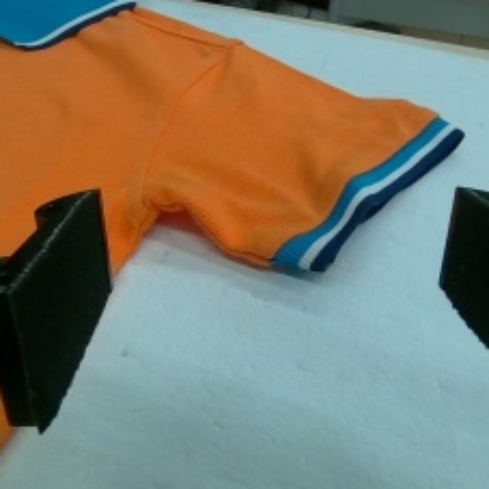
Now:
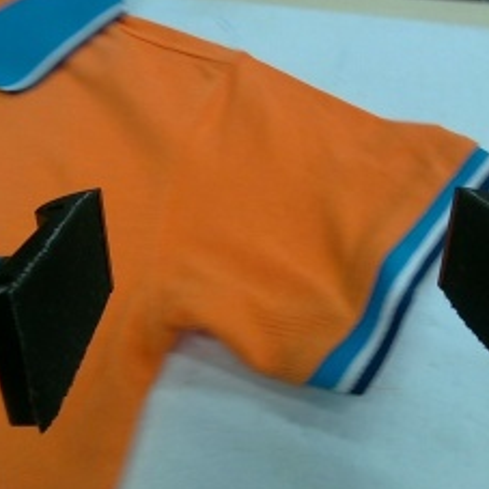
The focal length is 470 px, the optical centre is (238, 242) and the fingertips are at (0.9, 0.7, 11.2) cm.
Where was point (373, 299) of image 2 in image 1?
[337, 206]
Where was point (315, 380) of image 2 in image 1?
[280, 255]
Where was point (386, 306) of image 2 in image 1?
[348, 209]
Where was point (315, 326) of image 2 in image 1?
[284, 221]
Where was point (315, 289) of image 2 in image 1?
[287, 199]
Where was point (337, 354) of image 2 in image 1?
[302, 238]
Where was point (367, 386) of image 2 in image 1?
[326, 262]
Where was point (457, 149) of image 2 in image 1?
[421, 117]
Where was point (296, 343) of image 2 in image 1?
[265, 230]
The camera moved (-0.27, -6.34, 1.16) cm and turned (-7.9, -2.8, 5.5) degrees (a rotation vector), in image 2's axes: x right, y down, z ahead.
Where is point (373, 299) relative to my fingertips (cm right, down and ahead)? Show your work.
Match in image 1: (337, 206)
Lens distortion: small
Corrected for the turn = (337, 206) rotated by (7.9, 2.8, -5.5) degrees = (356, 128)
Disparity in y = 128 − 299 = -171 px
Pixels from centre = 128 − 242 = -114 px
Depth = (focal length × move down − pixels from centre × move ahead) ÷ disparity = (470 × (-6.34) − (-114) × 1.16) ÷ (-171) = (-2979.8 − (-132.24)) ÷ (-171) = -2847.56 ÷ (-171) = 16.7 cm
Right of the camera = (x − centre x) × depth ÷ focal length = (373 − 238) × 16.7 ÷ 470 = 4.8 cm
Down from the camera = (y − centre y) × depth ÷ focal length = (299 − 242) × 16.7 ÷ 470 = 2.0 cm
Offset = (right, down, depth) − fingertips = (4.8, 2.0, 16.7) − (0.9, 0.7, 11.2) = (3.9, 1.3, 5.5) cm
If I closed now, would that point be between the fingertips? no
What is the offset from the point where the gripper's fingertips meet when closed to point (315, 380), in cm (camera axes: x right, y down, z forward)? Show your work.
Match in image 1: (280, 255)
Lens distortion: small
Corrected for the turn = (280, 255) rotated by (7.9, 2.8, -5.5) degrees = (302, 185)
Disparity in y = 185 − 380 = -195 px
Pixels from centre = 185 − 242 = -57 px
Depth = (focal length × move down − pixels from centre × move ahead) ÷ disparity = (470 × (-6.34) − (-57) × 1.16) ÷ (-195) = (-2979.8 − (-66.12)) ÷ (-195) = -2913.68 ÷ (-195) = 14.9 cm
Right of the camera = (x − centre x) × depth ÷ focal length = (315 − 238) × 14.9 ÷ 470 = 2.4 cm
Down from the camera = (y − centre y) × depth ÷ focal length = (380 − 242) × 14.9 ÷ 470 = 4.4 cm
Offset = (right, down, depth) − fingertips = (2.4, 4.4, 14.9) − (0.9, 0.7, 11.2) = (1.5, 3.7, 3.7) cm
If I closed now, would that point be between the fingertips? no
